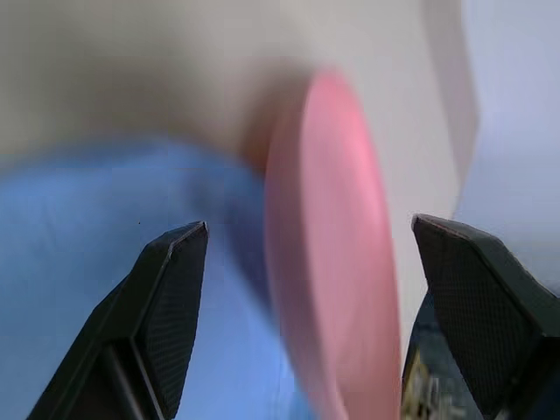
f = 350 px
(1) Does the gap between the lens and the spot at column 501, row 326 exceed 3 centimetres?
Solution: Yep
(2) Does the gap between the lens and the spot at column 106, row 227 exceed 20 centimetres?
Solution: Nope
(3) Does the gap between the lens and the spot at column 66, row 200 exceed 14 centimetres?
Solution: Nope
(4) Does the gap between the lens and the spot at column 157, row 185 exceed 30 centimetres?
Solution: Nope
